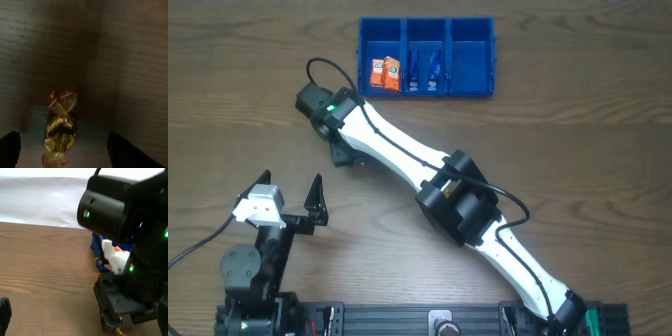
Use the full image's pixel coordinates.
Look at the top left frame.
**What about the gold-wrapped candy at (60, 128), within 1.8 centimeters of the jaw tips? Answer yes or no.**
yes

